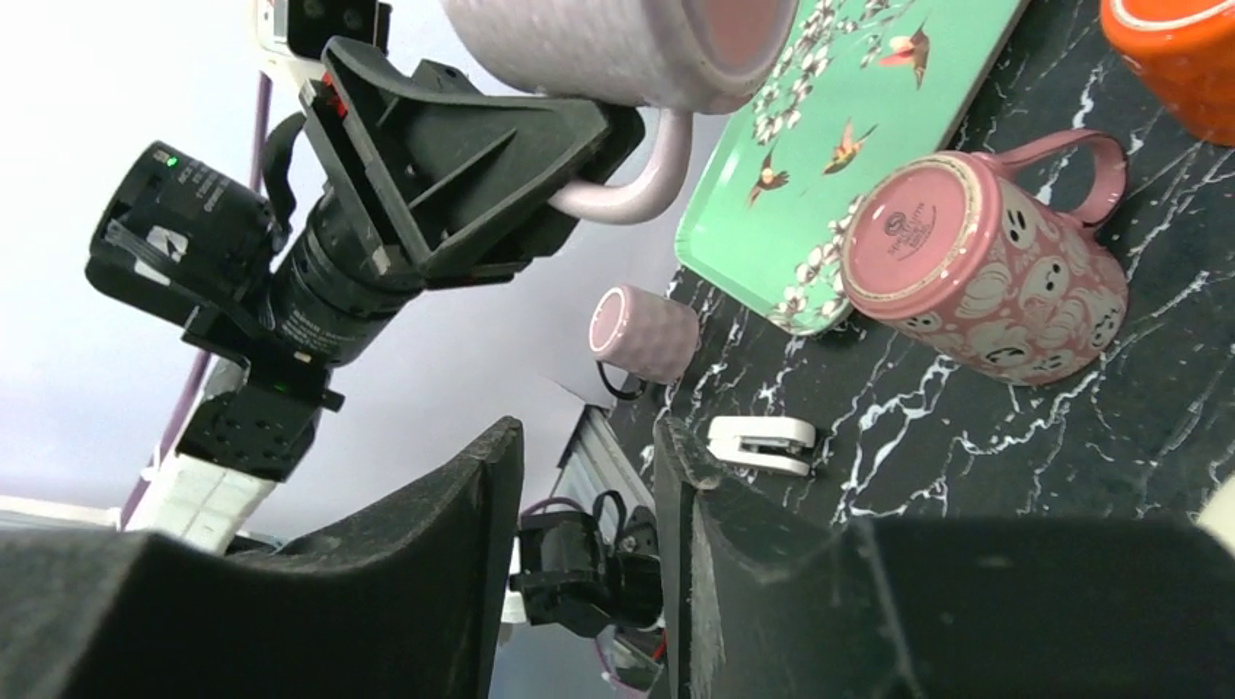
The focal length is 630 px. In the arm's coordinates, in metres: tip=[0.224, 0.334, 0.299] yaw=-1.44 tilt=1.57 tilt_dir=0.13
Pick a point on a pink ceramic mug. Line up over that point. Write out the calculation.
Pink ceramic mug: at (979, 268)
Where the gripper would land: (1176, 615)
Gap right in the picture ≈ 0.036 m, ignoring height (the point only appears left of the landing spot because of the viewpoint)
Gap up in the picture ≈ 0.117 m
Picture right, in the arm's axes = (cos(yaw), sin(yaw)) = (cos(-1.44), sin(-1.44)) = (0.130, -0.991)
Picture up, in the arm's axes = (-sin(yaw), cos(yaw)) = (0.991, 0.130)
Move = gap right × picture right + gap up × picture up = 0.036 × (0.130, -0.991) + 0.117 × (0.991, 0.130) = (0.121, -0.020) m
Goal = tip + move = (0.224, 0.334) + (0.121, -0.020) = (0.345, 0.314) m
Distance to move = √(0.121² + (-0.020)²) = 0.123 m
Lined up before the move (within 0.02 m)? 0.123 ≥ 0.02, so no
